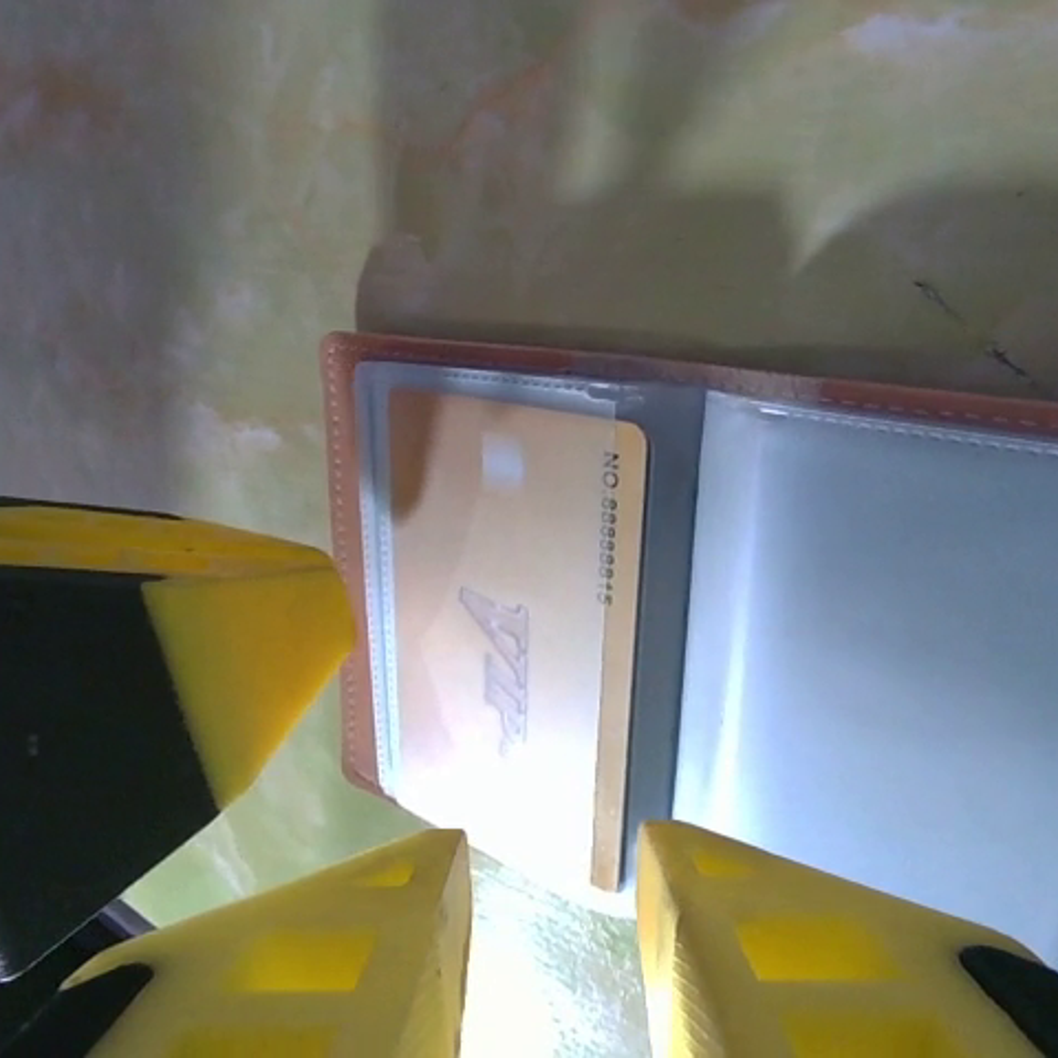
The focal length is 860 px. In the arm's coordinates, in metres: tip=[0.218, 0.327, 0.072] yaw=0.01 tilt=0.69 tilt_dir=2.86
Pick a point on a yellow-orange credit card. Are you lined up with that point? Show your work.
Yellow-orange credit card: at (510, 640)
Where the gripper would land if lowered straight down: (740, 710)
Offset right in the image ≈ -0.043 m
Offset up in the image ≈ 0.002 m
Image right, in the arm's axes = (cos(yaw), sin(yaw)) = (cos(0.01), sin(0.01)) = (1.000, 0.010)
Image up, in the arm's axes = (-sin(yaw), cos(yaw)) = (-0.010, 1.000)
Move = offset right × image right + offset up × image up = -0.043 × (1.000, 0.010) + 0.002 × (-0.010, 1.000) = (-0.043, 0.002) m
New position = tip + move = (0.218, 0.327) + (-0.043, 0.002) = (0.175, 0.329) m
Length of the move = √((-0.043)² + 0.002²) = 0.043 m
Lined up (within 0.02 m)? 0.043 ≥ 0.02, so no
